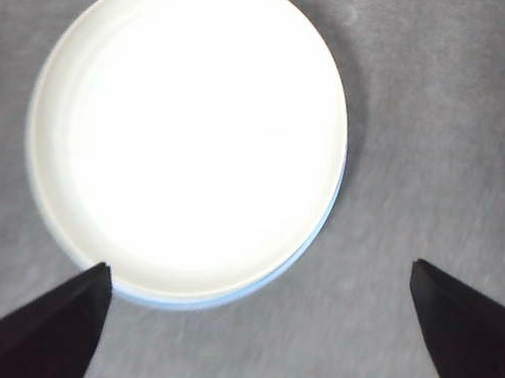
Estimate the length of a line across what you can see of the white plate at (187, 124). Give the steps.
Actual size ≈ 22.0 cm
Edge pixels: (27, 138), (346, 138)
Size in the image = 346 - 27 = 319 px
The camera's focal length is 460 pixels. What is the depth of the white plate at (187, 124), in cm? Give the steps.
Depth = focal length × actual size / size in the image = 460 × 22.0 / 319 = 31.7 cm
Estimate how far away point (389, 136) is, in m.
0.30
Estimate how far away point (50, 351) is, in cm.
9.3
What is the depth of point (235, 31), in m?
0.33
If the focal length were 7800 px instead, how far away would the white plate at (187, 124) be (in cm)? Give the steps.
Depth = focal length × actual size / size in the image = 7800 × 22.0 / 319 = 537.9 cm
